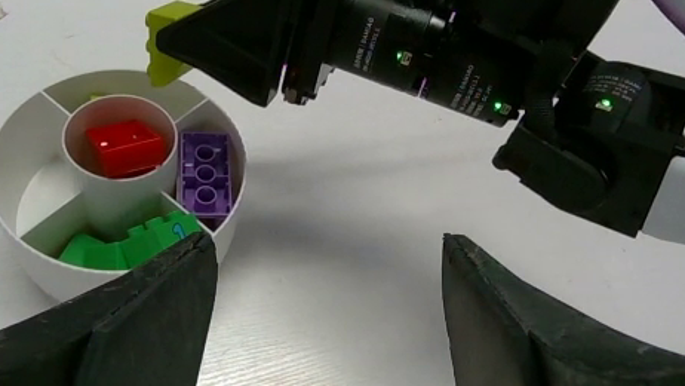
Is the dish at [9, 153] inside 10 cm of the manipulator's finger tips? no
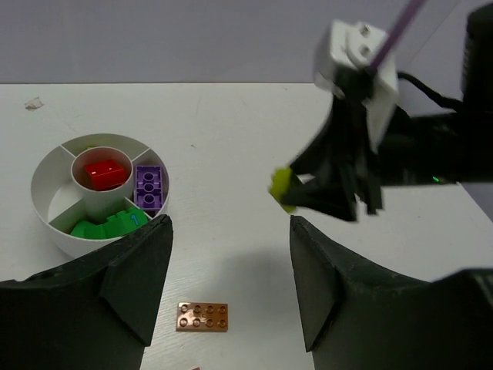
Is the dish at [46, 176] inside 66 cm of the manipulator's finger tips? yes
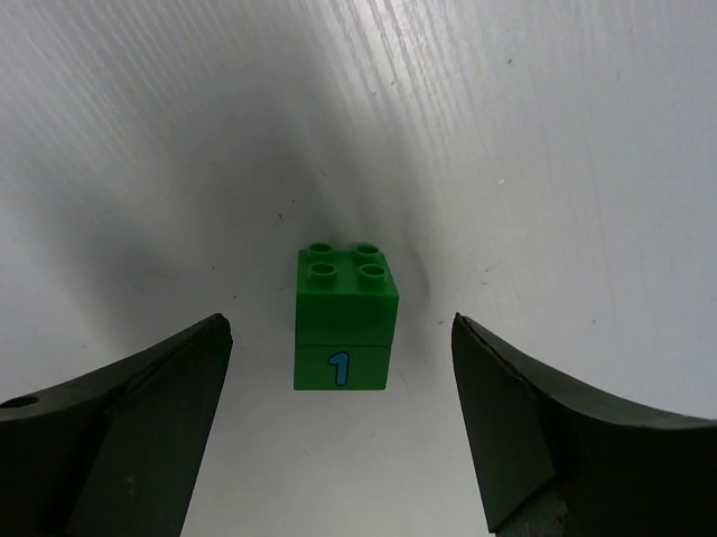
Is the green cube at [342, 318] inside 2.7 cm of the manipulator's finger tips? yes
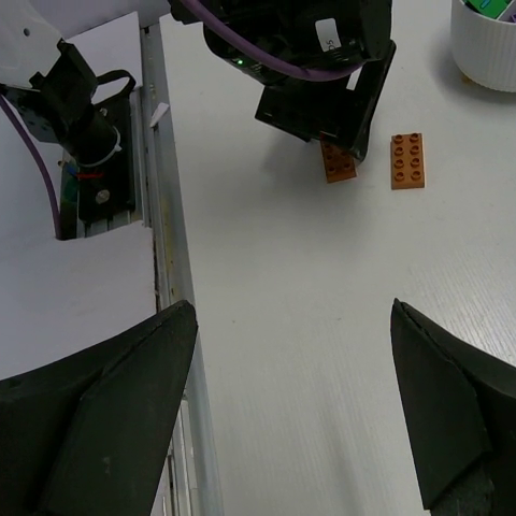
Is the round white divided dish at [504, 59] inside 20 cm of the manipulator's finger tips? no
